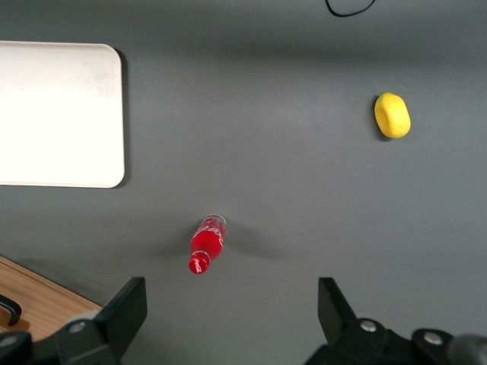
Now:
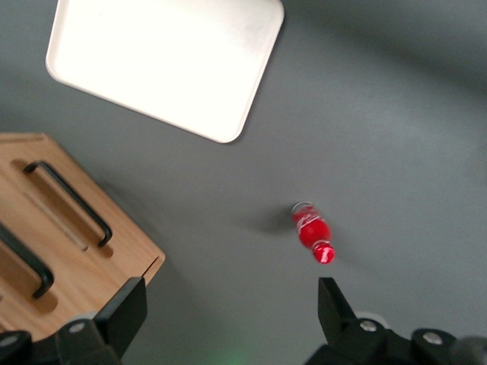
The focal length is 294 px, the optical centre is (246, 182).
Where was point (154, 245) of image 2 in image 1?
[88, 303]
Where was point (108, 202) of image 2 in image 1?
[30, 277]
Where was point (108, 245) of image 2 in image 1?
[23, 320]
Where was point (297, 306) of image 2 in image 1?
[245, 315]
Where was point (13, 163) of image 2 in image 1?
out of view
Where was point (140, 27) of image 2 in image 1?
[2, 112]
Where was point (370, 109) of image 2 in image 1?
[233, 109]
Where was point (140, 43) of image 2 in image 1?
[8, 125]
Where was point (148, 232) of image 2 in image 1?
[79, 292]
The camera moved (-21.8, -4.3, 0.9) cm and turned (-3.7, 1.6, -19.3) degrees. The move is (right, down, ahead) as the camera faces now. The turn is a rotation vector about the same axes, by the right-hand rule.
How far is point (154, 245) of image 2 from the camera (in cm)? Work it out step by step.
Match in image 1: (88, 303)
Lens distortion: small
With the camera's turn undone = (88, 303) rotated by (3.7, -1.6, 19.3) degrees = (52, 224)
Disparity in x = 52 - 154 = -102 px
Pixels from centre = 52 - 246 = -194 px
Depth = (focal length * move right - pixels from centre * move ahead) / disparity = (294 * (-21.8) - (-194) * 0.9) / (-102) = (-6409.2 - (-174.6)) / (-102) = -6234.6 / (-102) = 61.1 cm
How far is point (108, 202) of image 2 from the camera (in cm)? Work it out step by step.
Match in image 1: (30, 277)
Lens distortion: small
With the camera's turn undone = (30, 277) rotated by (3.7, -1.6, 19.3) degrees = (3, 180)
Disparity in x = 3 - 108 = -105 px
Pixels from centre = 3 - 246 = -243 px
Depth = (focal length * move right - pixels from centre * move ahead) / disparity = (294 * (-21.8) - (-243) * 0.9) / (-105) = (-6409.2 - (-218.7)) / (-105) = -6190.5 / (-105) = 59.0 cm
